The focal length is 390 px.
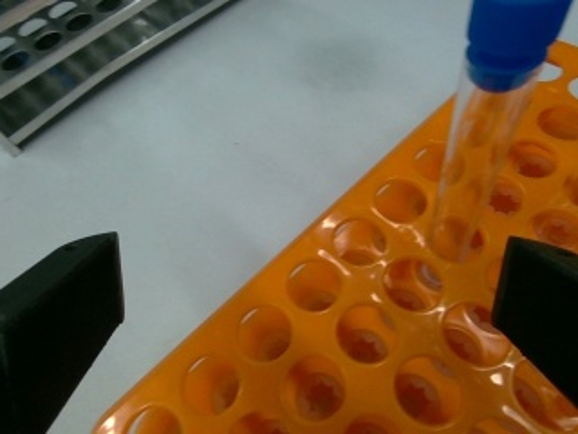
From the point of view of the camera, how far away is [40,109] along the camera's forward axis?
0.812ft

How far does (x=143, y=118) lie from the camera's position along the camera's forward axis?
25.3cm

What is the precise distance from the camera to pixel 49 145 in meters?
0.252

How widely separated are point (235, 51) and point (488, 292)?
0.230 metres

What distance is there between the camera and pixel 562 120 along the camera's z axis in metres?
0.157

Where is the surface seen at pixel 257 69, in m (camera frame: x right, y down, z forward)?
(-0.022, -0.100, 0.264)

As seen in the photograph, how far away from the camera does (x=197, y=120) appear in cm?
24.7

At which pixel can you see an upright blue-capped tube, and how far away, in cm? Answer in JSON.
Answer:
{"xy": [484, 127], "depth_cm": 9.3}

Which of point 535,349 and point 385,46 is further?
point 385,46

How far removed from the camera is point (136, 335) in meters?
0.179

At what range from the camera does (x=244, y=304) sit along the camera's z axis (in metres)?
0.130

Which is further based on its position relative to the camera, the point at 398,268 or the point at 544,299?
the point at 398,268

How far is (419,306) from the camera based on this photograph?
12.6 cm

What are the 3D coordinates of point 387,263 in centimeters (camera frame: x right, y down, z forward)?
(3.3, 1.5, 13.2)

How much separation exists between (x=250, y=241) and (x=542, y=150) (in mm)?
129

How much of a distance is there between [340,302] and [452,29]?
8.61 inches

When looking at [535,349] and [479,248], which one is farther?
[479,248]

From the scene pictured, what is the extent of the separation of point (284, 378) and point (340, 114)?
6.41 inches
